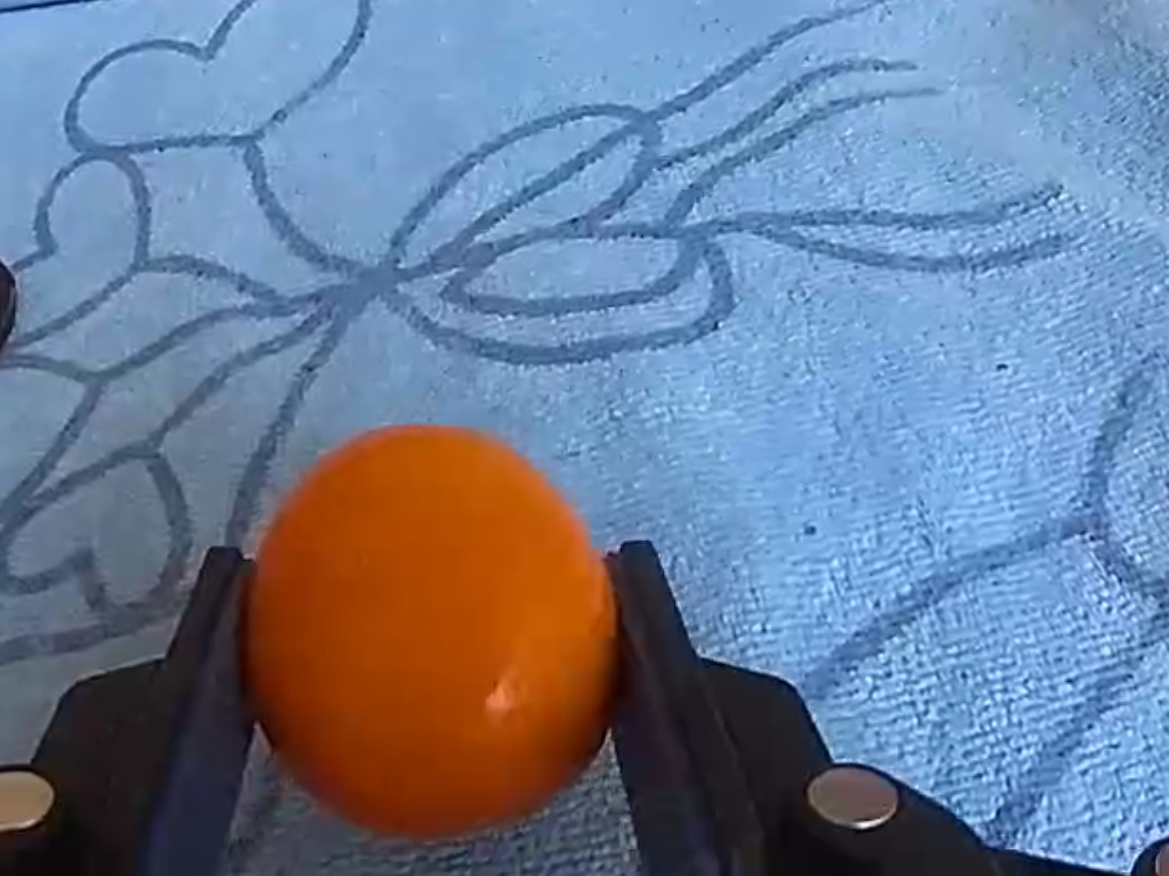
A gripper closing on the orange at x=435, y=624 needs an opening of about 3.5cm.
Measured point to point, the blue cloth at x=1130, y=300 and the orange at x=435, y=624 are 12.1cm apart.
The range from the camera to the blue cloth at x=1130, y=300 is 15.4cm.
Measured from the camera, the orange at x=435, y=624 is 10.1cm away.
